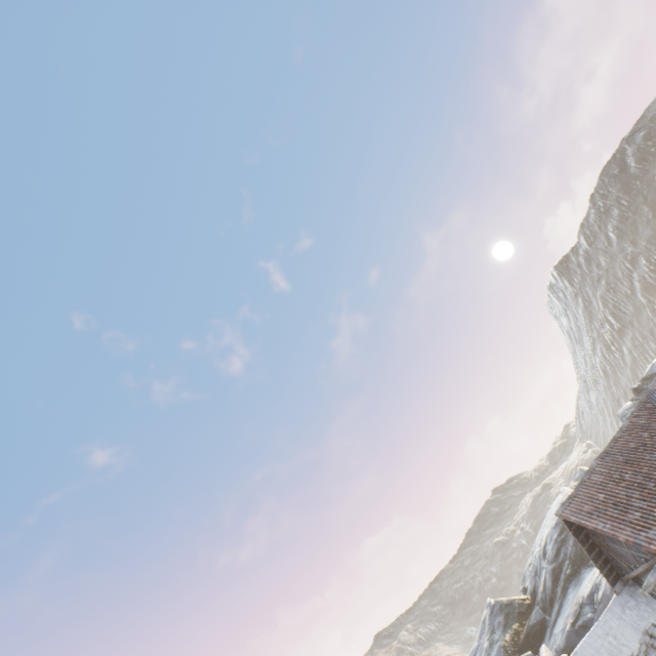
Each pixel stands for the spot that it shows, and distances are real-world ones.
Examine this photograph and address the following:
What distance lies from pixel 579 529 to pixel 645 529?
3.28 meters

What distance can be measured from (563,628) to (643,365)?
8522 cm

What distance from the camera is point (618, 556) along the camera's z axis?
44.7 ft

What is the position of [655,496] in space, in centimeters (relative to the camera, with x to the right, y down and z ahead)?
(1232, 634, 1234)

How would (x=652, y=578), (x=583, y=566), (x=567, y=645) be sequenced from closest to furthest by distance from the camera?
(x=652, y=578)
(x=567, y=645)
(x=583, y=566)

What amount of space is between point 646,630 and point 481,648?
63.1 ft

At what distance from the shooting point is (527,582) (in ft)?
101

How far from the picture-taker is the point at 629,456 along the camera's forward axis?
14.4 meters

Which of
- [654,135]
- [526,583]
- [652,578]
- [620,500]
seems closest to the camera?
[652,578]

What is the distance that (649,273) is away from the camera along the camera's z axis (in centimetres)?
7719

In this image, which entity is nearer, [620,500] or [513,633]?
[620,500]

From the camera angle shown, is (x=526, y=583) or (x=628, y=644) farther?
(x=526, y=583)

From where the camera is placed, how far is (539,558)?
94.4 ft

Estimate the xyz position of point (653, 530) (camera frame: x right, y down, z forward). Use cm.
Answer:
(1132, 704, 1141)

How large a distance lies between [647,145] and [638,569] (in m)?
107

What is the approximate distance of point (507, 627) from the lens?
2595 centimetres

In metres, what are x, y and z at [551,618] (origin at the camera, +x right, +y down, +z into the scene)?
(16.45, 21.35, 24.09)

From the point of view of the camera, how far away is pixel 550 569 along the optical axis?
85.2 feet

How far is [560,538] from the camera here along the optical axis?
88.5 feet

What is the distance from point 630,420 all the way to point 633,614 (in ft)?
26.7

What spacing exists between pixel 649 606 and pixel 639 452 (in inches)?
251

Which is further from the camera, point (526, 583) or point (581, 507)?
point (526, 583)

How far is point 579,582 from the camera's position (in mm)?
23172
